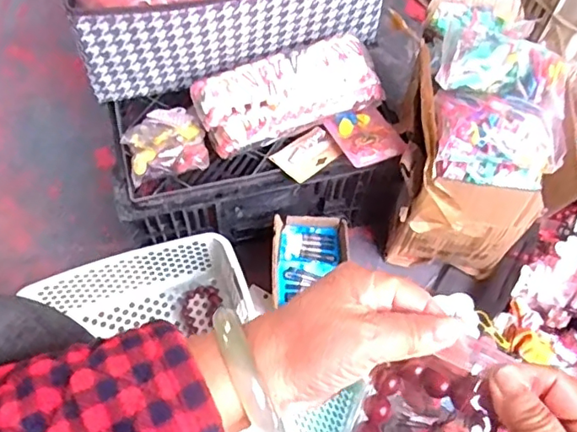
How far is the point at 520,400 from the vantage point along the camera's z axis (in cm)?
26.7

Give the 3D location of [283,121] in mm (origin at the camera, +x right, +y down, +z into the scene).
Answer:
(-7, -118, 688)

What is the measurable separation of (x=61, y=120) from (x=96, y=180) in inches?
5.53

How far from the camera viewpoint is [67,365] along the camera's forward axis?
26.7cm

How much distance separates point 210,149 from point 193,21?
163 mm

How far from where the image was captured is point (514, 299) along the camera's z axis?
822mm

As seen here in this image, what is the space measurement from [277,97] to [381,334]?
1.528ft

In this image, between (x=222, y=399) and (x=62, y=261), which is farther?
(x=62, y=261)

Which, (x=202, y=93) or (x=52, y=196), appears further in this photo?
(x=52, y=196)

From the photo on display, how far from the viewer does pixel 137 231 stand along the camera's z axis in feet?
2.431

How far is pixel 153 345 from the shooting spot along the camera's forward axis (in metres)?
0.270

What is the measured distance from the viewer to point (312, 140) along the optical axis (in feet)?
2.442

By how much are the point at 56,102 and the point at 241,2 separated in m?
0.496

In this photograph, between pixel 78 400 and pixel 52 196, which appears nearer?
pixel 78 400

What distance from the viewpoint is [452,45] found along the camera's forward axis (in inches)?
26.09

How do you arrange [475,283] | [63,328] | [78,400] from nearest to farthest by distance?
[78,400], [63,328], [475,283]

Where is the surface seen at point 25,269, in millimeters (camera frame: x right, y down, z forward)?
(-405, 83, 856)

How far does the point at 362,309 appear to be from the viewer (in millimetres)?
281

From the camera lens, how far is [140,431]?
0.250m

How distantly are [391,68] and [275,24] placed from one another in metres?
0.460

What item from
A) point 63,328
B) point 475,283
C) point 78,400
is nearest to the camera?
point 78,400

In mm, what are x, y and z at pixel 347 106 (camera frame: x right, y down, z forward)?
(77, -141, 714)

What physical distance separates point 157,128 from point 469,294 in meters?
0.510
